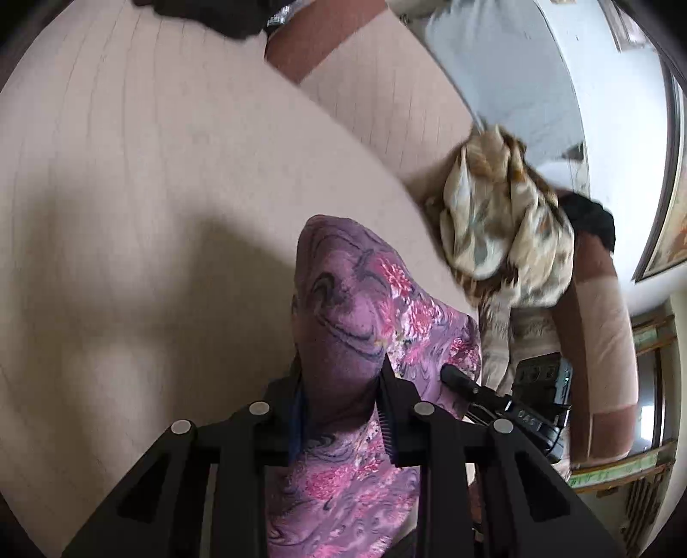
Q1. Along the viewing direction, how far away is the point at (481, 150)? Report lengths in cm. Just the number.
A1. 48.4

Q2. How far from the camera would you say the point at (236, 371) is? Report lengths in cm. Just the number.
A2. 18.0

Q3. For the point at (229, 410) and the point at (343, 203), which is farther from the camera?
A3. point at (343, 203)

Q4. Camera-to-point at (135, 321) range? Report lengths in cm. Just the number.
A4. 13.3

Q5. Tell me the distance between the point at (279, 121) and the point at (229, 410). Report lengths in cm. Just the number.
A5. 32.5

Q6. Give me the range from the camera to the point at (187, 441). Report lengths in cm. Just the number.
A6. 5.7

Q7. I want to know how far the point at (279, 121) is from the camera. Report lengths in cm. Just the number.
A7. 28.5

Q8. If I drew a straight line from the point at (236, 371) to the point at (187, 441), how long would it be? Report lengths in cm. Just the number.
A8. 12.9

